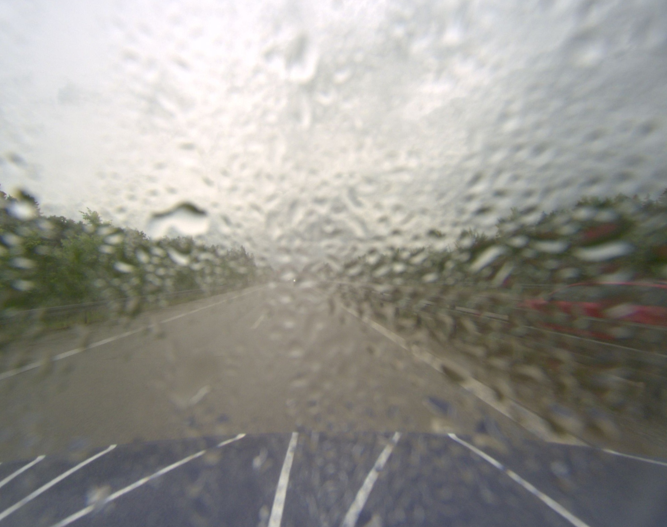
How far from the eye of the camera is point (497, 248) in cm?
3333

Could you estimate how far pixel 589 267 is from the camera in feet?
75.4

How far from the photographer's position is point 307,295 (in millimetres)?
3753

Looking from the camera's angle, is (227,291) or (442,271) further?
(442,271)

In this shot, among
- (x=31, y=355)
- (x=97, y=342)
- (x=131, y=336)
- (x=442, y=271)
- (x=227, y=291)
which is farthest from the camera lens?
(x=442, y=271)

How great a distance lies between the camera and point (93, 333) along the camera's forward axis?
29.3ft

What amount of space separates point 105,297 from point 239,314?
32.2 feet

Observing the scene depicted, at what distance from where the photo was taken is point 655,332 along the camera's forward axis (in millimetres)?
6348

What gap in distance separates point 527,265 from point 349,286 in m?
15.7

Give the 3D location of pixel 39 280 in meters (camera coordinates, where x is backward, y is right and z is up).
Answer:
(-12.00, -13.13, -0.75)

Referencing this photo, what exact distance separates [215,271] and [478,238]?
105 feet

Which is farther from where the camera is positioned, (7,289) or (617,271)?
(617,271)

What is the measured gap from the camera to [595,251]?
21374 mm

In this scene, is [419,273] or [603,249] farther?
[419,273]

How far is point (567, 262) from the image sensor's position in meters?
23.6

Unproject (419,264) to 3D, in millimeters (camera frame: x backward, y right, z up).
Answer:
(-50493, 13229, -309)

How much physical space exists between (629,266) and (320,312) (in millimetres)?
17603

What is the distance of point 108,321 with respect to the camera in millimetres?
11461

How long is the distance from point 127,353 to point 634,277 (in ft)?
81.1

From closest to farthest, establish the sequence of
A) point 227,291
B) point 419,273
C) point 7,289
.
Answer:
point 7,289 < point 227,291 < point 419,273

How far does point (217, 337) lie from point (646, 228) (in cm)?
2344

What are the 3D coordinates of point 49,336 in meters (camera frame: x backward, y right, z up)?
(-8.57, -9.12, -2.31)

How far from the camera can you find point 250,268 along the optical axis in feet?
248
